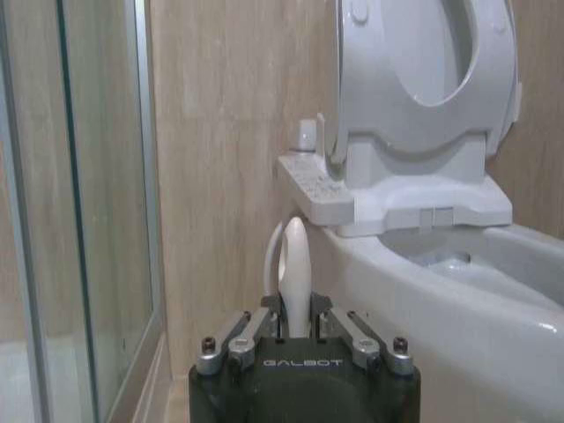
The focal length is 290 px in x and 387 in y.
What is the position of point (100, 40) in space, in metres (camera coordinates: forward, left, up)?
(0.571, 0.369, 0.260)

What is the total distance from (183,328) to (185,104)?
1.657 feet

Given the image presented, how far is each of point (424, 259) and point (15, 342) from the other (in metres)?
0.660

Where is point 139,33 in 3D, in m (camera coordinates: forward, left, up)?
(0.719, 0.364, 0.342)

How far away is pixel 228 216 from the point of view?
0.867m

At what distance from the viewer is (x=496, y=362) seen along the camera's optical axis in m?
0.298

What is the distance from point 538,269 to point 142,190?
84.1cm

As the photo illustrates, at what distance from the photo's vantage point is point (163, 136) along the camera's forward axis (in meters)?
0.804

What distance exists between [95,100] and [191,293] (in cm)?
48.7

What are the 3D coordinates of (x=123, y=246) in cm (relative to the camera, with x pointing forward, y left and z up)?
(66.1, 37.2, -5.8)

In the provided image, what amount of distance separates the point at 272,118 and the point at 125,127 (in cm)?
39.1

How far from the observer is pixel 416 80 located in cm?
62.2

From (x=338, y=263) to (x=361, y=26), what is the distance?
0.324m

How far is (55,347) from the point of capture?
41.2 centimetres

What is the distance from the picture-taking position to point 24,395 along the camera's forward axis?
13.98 inches

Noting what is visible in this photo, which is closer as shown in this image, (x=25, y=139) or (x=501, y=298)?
(x=501, y=298)

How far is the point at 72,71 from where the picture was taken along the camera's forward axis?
0.456 meters

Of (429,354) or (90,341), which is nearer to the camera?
(429,354)

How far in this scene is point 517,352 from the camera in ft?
0.932

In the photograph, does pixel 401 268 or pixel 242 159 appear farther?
pixel 242 159

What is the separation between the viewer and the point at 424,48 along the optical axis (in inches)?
24.65

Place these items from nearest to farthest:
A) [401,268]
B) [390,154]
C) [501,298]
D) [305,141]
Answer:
[501,298], [401,268], [390,154], [305,141]

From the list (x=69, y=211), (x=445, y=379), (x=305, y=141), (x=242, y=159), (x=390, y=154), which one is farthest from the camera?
(x=242, y=159)
